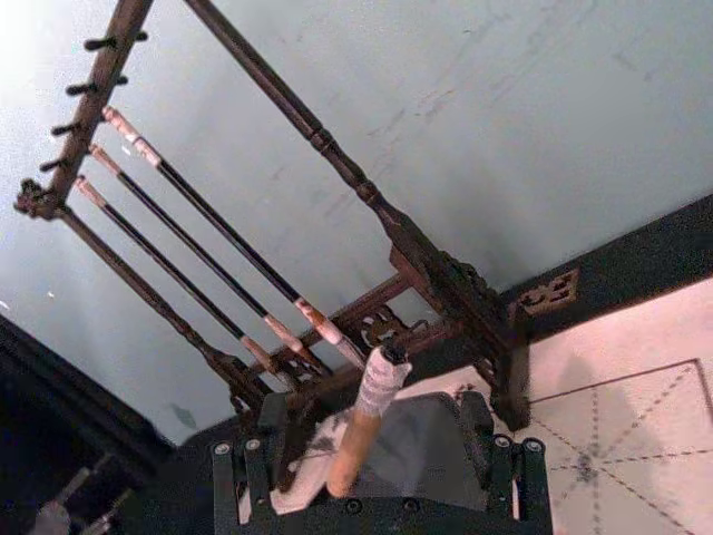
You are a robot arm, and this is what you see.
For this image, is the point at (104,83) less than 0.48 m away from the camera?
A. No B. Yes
B
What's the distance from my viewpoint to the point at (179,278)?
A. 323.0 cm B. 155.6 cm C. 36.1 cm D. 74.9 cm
C
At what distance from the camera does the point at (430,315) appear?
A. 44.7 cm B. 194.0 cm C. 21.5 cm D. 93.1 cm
A
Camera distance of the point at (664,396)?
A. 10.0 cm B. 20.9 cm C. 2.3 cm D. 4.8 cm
B
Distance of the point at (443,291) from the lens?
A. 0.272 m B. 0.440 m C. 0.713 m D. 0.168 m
A
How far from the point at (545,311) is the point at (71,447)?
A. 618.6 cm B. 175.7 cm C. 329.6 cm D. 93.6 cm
D
